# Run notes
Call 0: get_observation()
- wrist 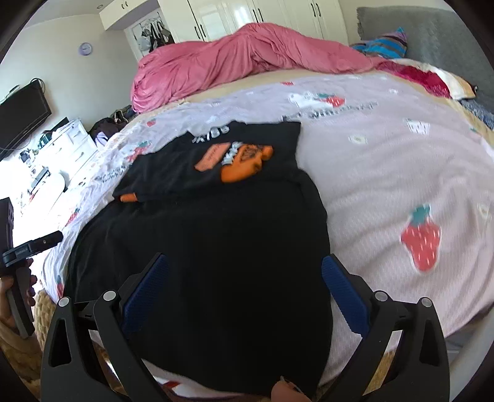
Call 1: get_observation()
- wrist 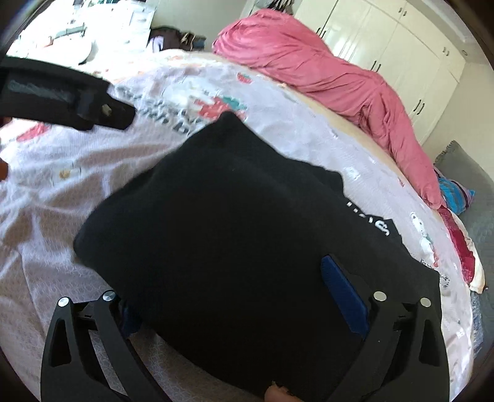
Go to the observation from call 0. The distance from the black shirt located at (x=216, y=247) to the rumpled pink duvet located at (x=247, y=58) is 1.230m.
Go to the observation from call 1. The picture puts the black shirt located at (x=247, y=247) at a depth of 0.109m.
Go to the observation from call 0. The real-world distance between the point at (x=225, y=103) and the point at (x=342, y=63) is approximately 0.635m.
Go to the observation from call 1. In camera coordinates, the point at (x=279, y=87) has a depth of 0.515m.
